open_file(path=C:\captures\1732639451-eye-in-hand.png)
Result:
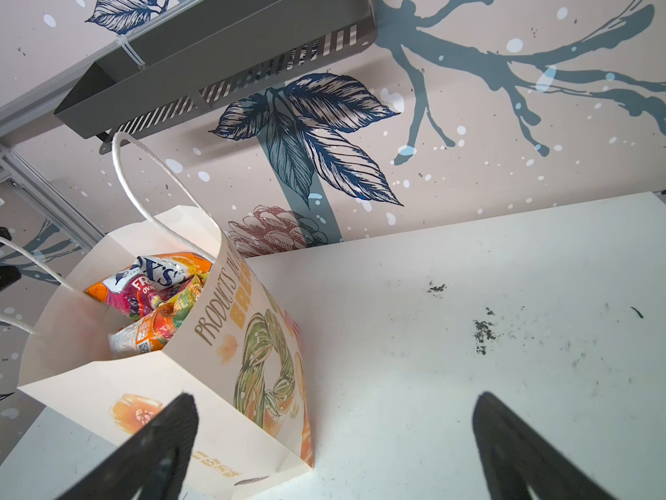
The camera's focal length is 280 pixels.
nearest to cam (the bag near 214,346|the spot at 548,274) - the bag near 214,346
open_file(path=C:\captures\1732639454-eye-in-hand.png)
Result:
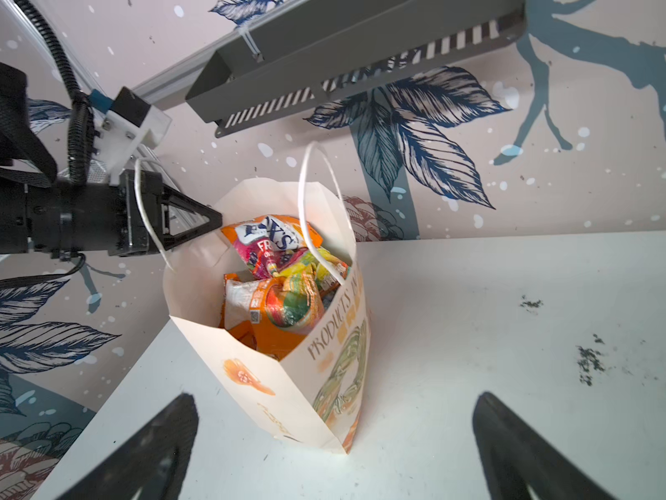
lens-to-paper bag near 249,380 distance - 25.2 cm
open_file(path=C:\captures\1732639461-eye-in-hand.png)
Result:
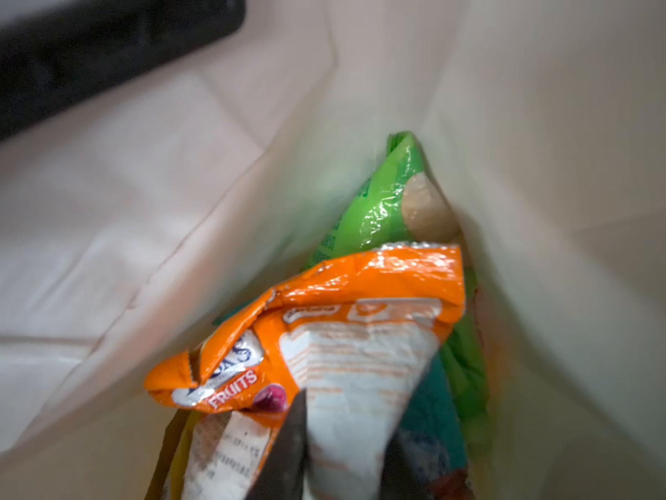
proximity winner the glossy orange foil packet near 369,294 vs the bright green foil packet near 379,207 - the glossy orange foil packet
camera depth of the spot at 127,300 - 8.1 cm
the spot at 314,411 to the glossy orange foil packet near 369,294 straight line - 3.7 cm
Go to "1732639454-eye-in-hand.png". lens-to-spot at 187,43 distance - 50.3 cm
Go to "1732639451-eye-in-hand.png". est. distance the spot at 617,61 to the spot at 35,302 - 112.0 cm
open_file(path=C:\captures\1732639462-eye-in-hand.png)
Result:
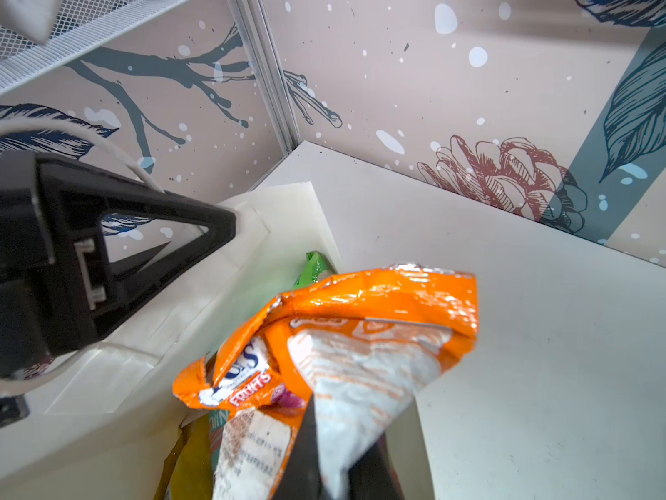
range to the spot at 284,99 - 62.6 cm
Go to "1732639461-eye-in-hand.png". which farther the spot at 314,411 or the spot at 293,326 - the spot at 293,326
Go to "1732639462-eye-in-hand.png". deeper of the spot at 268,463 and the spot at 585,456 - the spot at 585,456
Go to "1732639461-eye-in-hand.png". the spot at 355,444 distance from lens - 7.0 cm
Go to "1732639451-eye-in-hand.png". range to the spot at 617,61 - 34.9 cm
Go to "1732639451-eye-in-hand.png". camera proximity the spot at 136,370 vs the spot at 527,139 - the spot at 136,370
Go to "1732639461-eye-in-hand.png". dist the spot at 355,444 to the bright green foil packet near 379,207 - 9.9 cm
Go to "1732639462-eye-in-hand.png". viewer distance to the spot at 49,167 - 9.6 cm
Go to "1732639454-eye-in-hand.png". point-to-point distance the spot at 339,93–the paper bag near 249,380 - 29.2 cm
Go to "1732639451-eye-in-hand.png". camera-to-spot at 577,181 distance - 45.6 cm
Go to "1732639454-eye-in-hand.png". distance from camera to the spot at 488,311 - 42.7 cm
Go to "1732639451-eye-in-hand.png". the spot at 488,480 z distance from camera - 8.6 cm
